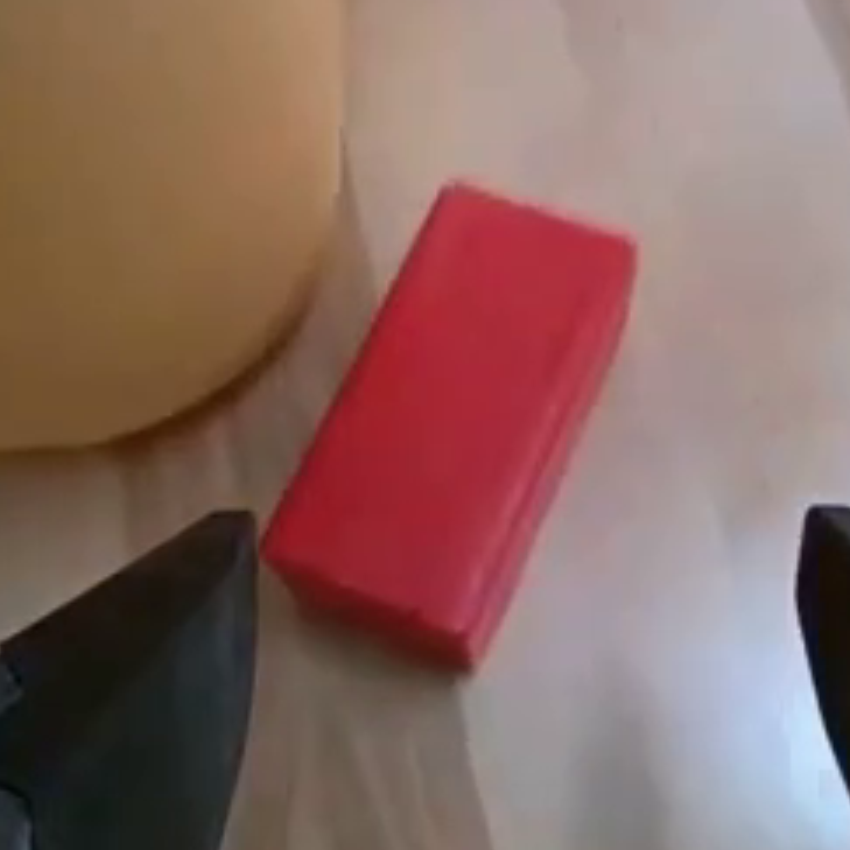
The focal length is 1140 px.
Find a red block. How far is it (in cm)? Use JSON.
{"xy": [418, 498], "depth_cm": 14.7}
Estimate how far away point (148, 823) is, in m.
0.08
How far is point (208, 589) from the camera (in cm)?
8.6
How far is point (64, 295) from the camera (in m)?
0.13
